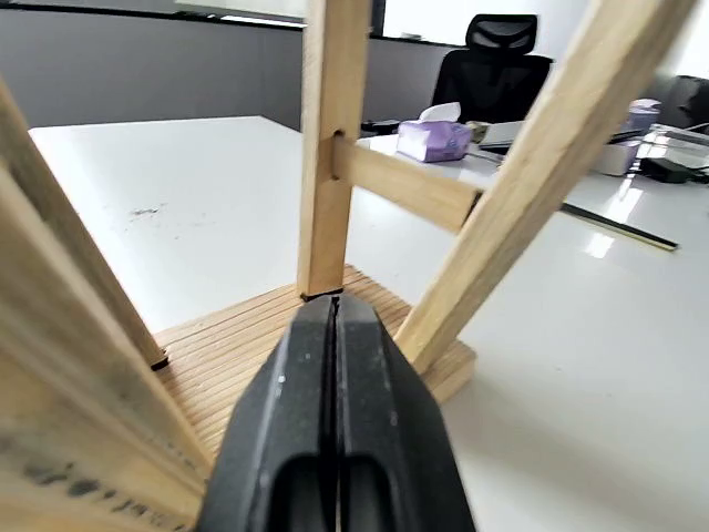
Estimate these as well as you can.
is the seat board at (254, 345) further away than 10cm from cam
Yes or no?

Yes.

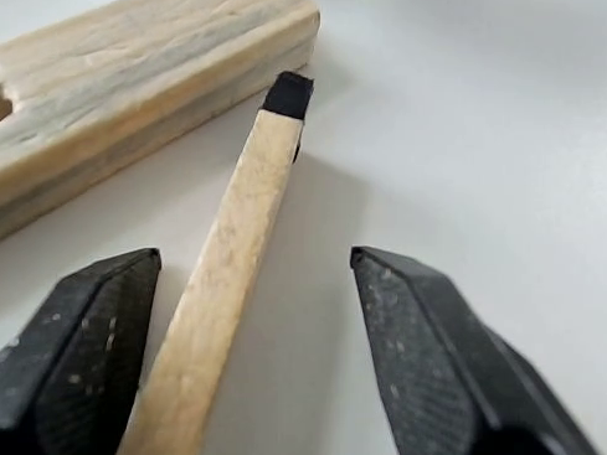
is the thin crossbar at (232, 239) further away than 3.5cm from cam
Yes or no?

Yes.

